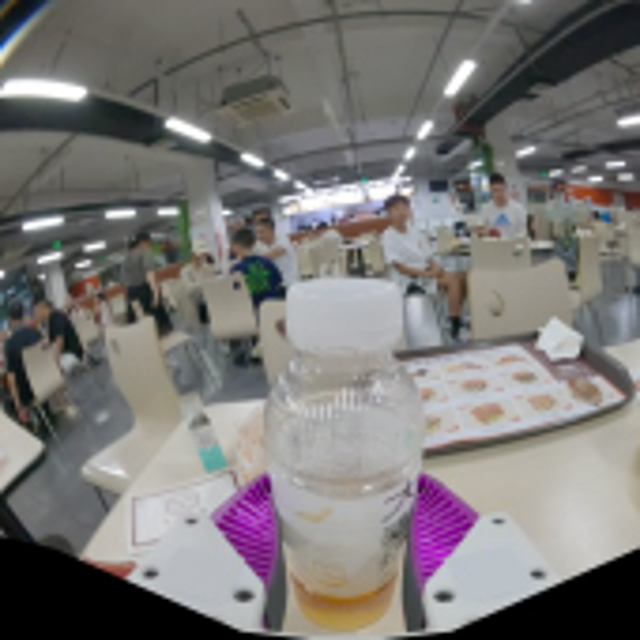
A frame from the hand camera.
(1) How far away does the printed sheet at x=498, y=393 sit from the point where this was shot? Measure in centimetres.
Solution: About 42 centimetres
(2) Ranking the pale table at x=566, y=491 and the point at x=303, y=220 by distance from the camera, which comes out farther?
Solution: The point at x=303, y=220
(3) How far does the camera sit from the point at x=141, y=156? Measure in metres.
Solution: About 4.96 metres
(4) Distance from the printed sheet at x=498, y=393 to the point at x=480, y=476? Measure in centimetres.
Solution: About 17 centimetres
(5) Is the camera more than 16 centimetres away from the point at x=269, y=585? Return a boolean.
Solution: False
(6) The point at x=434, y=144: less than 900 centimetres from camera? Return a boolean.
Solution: True
